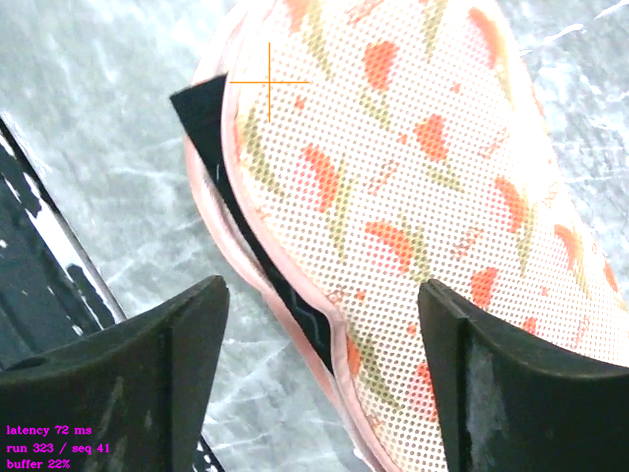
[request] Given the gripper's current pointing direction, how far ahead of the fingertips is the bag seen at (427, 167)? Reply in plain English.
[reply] The bag seen at (427, 167): 7.8 cm.
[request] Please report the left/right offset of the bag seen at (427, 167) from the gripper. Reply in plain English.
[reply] Probably 4.9 cm right.
